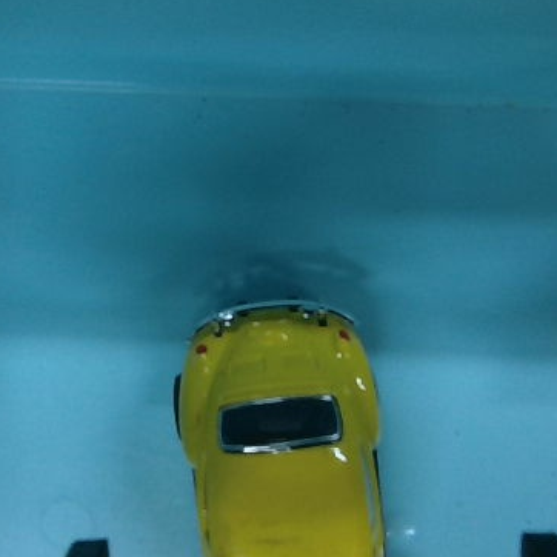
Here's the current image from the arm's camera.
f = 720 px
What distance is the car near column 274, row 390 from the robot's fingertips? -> My estimate: 1.5 in.
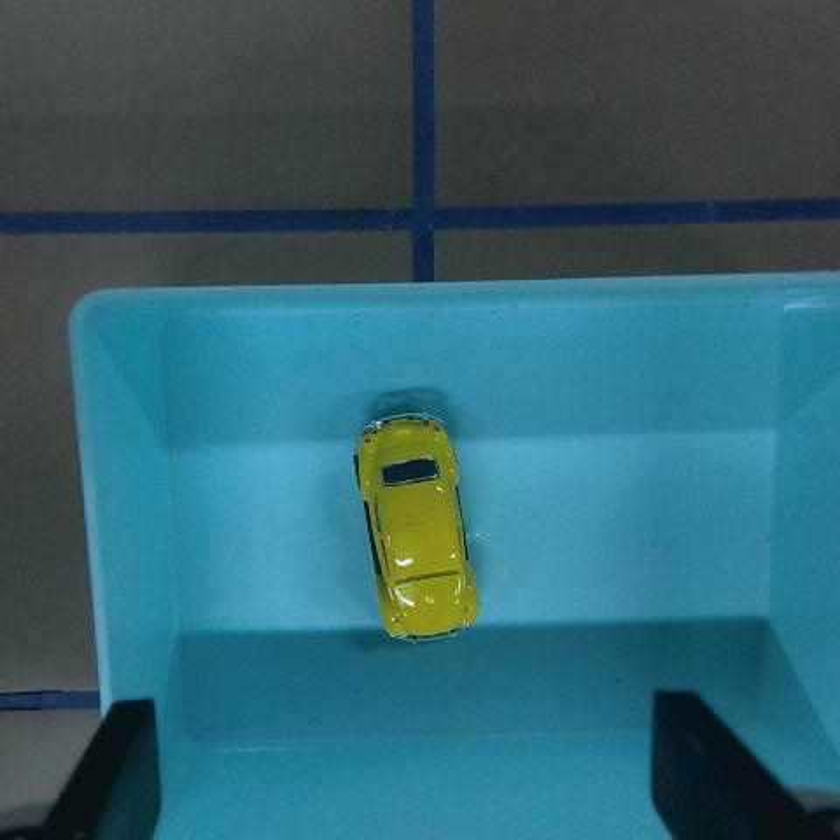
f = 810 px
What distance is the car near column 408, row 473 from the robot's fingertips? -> My estimate: 8.4 in.
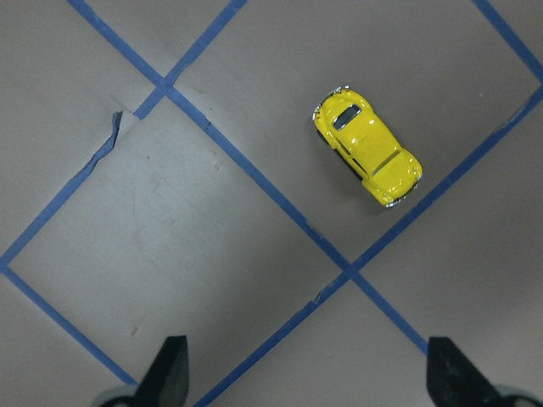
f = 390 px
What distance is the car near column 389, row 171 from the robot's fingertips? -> My estimate: 8.3 in.
